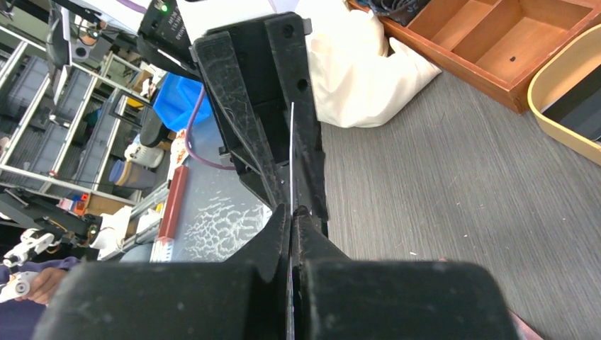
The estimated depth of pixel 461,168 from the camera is 33 cm.
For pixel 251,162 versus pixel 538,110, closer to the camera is pixel 251,162.
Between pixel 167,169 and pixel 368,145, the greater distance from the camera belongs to pixel 167,169.
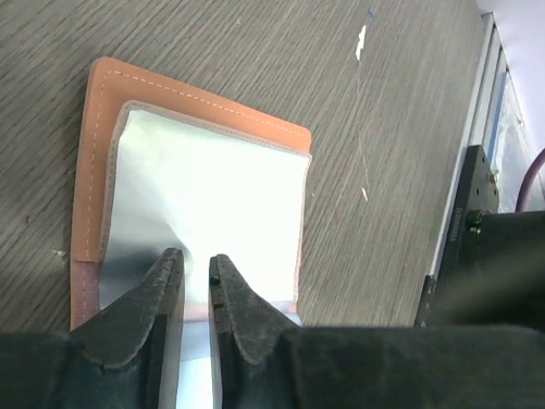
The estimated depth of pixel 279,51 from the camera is 21 cm.
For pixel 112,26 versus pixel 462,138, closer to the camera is pixel 112,26.
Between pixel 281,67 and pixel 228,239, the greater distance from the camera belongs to pixel 281,67.
